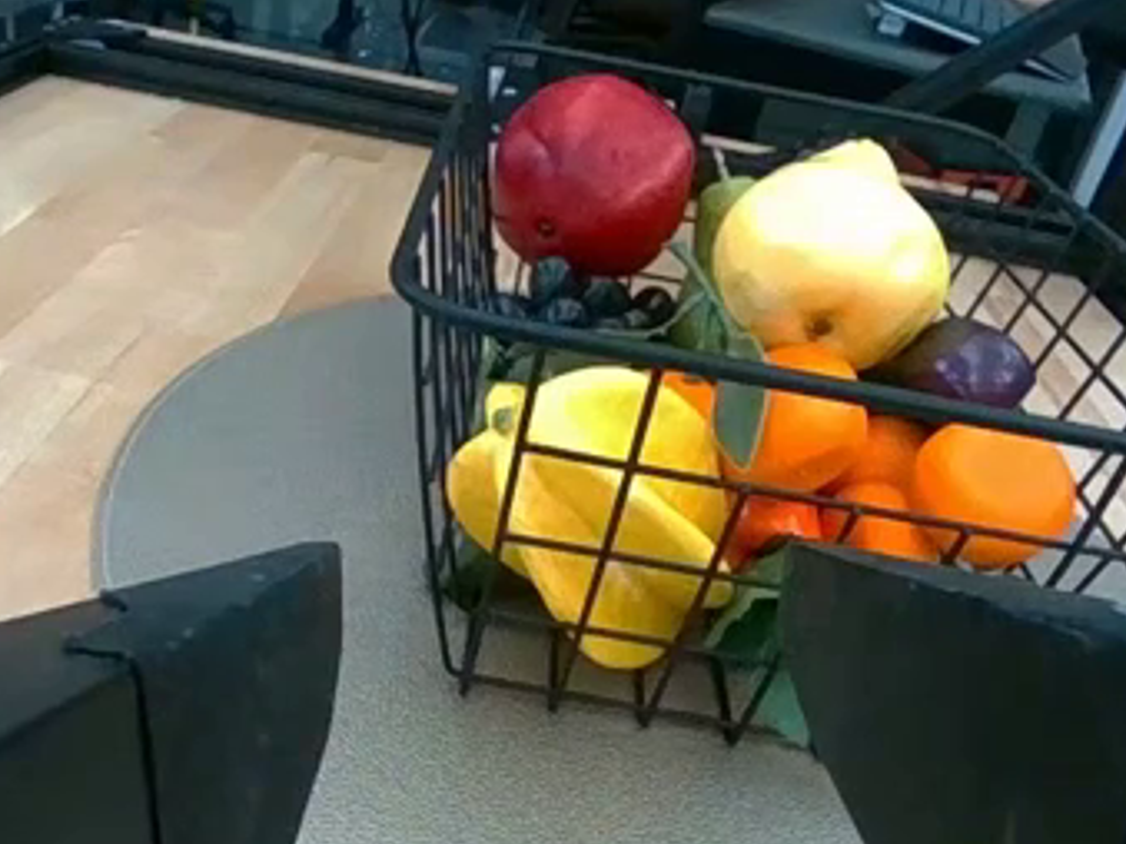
If the image were flipped left-to-right, on which side of the yellow pear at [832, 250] would the red apple be, left or right?
Right
If this photo were flipped top to bottom, which half would the yellow pear appear in, left or right?
Right
